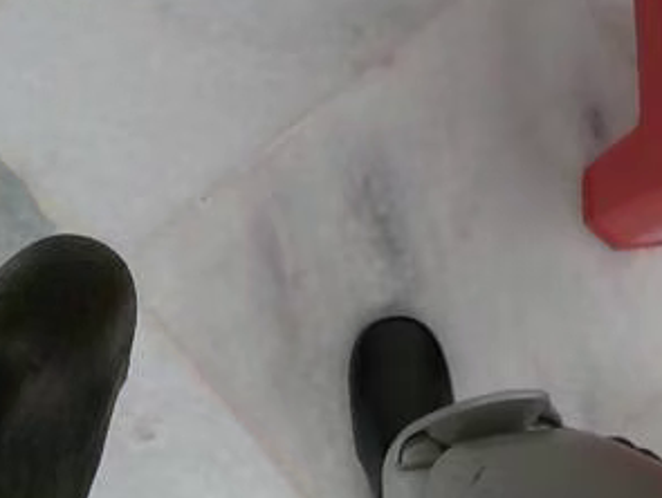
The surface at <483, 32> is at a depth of 65.2 centimetres.
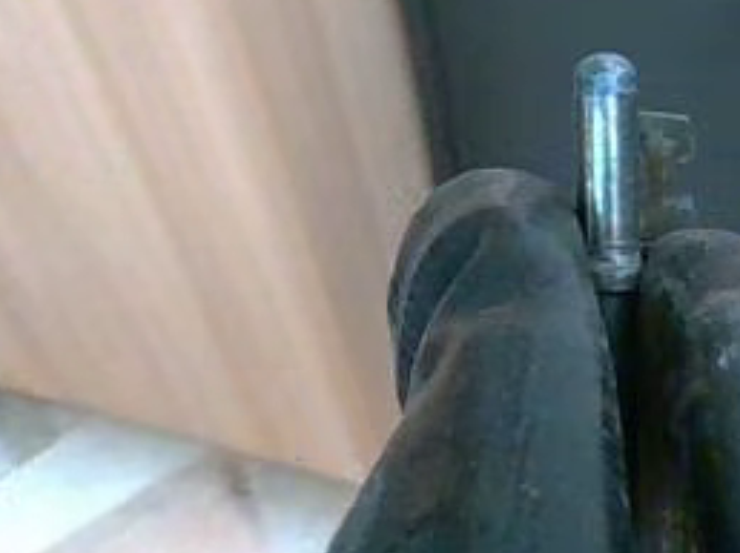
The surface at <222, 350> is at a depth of 96.8 centimetres.
